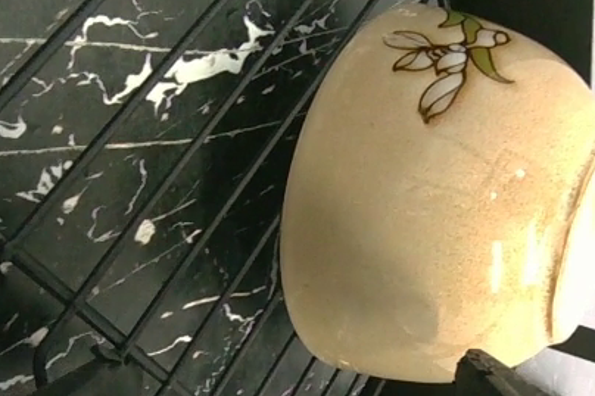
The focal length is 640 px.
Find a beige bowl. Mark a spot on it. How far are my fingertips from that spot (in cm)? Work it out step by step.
Where the fingertips would meet: pixel (294, 360), depth: about 14.9 cm
Beige bowl: pixel (454, 196), depth: about 15.4 cm
Ahead = object depth - fingertip depth = 15.4 - 14.9 = 0.5 cm
Right of the fingertips: about 3.8 cm
Down from the fingertips: about -3.9 cm
Total distance = sqrt(ahead^2 + right^2 + down^2) = sqrt(0.5^2 + 3.8^2 + (-3.9)^2) = 5.5 cm
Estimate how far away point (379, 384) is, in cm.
28.4
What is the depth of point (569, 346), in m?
0.47
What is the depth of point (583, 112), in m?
0.16
